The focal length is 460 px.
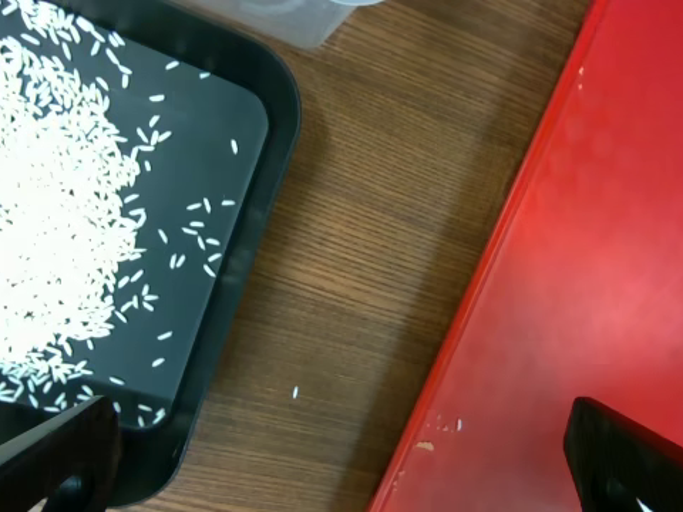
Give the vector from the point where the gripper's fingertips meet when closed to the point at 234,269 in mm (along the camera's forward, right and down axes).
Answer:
(113, -48, -28)

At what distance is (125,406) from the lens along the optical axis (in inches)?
8.31

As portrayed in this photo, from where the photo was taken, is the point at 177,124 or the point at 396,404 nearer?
the point at 177,124

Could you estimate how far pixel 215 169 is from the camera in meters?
0.200

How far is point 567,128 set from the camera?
8.97 inches

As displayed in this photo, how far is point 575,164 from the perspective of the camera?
23.2 centimetres

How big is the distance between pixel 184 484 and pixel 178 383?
0.055 meters

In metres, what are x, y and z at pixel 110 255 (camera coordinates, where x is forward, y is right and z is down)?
(0.198, -0.099, 0.000)

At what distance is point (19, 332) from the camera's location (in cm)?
19.6

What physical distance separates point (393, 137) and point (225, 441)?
0.168 meters

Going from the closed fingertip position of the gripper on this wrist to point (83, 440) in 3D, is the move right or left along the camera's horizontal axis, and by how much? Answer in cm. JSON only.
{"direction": "left", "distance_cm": 4.7}

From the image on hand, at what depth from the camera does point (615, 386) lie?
0.262 meters

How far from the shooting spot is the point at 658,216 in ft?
0.807

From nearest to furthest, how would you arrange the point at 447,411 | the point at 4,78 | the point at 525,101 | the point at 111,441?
the point at 111,441
the point at 4,78
the point at 525,101
the point at 447,411

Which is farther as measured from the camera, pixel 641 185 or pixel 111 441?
pixel 641 185

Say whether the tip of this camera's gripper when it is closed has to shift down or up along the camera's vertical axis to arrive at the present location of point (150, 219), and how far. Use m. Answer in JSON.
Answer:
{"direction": "up", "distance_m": 0.050}

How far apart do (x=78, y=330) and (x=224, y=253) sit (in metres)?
0.070

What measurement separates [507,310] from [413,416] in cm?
7.4

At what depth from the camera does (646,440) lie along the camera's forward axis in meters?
0.072

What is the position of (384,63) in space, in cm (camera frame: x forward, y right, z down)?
(20.8, 2.0, -8.7)

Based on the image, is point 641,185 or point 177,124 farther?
point 641,185

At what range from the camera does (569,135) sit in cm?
22.9

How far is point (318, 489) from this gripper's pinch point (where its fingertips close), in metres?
0.171

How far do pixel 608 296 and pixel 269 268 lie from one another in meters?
0.184

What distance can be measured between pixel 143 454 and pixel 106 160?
129 millimetres

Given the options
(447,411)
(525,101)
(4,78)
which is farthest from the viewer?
(447,411)

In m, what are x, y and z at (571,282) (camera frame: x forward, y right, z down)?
(0.244, 0.123, 0.014)
